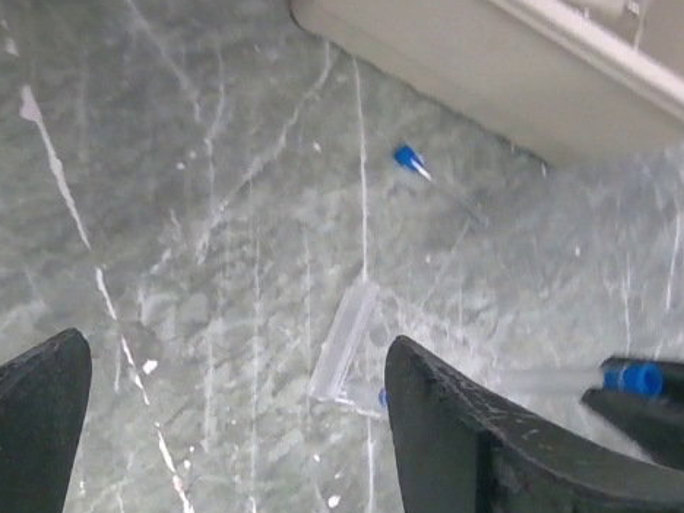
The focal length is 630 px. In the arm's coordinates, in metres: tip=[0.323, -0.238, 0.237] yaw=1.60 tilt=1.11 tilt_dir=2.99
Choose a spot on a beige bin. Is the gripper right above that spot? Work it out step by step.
Beige bin: pixel (598, 88)
Spot straight below the gripper: (119, 367)
Error right in the image ≈ 0.242 m
Error up in the image ≈ 0.158 m
Image right, in the arm's axes = (cos(yaw), sin(yaw)) = (cos(1.60), sin(1.60)) = (-0.029, 1.000)
Image up, in the arm's axes = (-sin(yaw), cos(yaw)) = (-1.000, -0.029)
Move = error right * image right + error up * image up = 0.242 * (-0.029, 1.000) + 0.158 * (-1.000, -0.029) = (-0.165, 0.237) m
Goal = tip + move = (0.323, -0.238) + (-0.165, 0.237) = (0.158, -0.001) m
Length of the move = sqrt((-0.165)^2 + 0.237^2) = 0.289 m
Lined up (within 0.02 m)? 0.289 >= 0.02, so no
